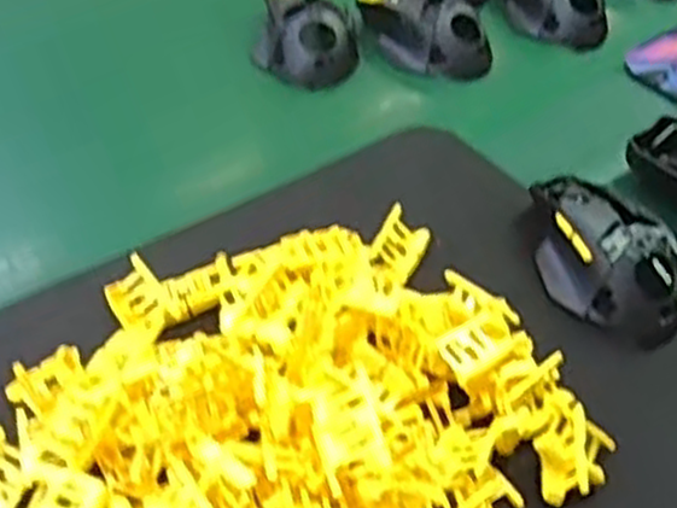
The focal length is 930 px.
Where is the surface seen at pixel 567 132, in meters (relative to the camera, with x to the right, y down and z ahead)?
(0.172, -0.091, 0.690)

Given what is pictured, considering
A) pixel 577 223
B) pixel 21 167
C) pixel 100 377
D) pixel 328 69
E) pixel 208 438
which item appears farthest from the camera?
pixel 21 167

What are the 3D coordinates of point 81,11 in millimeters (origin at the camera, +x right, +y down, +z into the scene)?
(-218, -206, 810)

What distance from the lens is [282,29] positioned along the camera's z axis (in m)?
0.66

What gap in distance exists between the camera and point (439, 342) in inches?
17.22

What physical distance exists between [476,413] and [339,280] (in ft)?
0.31

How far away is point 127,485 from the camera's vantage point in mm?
397

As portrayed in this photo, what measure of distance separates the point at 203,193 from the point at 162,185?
0.04 metres

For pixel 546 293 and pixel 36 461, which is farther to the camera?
pixel 546 293

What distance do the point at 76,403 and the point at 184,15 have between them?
525 millimetres

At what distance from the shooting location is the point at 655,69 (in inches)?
26.16

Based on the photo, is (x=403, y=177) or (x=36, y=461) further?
(x=403, y=177)

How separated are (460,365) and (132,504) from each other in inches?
6.24

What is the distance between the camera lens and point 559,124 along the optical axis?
696mm

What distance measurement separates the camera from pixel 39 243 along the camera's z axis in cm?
79.0

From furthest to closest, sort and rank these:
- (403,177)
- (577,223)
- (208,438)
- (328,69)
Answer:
(328,69)
(403,177)
(577,223)
(208,438)

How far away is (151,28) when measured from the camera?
83.7cm

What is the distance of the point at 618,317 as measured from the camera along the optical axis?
0.49 metres

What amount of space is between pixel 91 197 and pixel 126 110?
0.276ft

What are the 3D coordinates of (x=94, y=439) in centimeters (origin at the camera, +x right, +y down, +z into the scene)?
(-10.4, 8.0, 40.4)

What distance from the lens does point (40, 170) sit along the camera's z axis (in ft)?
2.61

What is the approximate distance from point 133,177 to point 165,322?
40.1cm
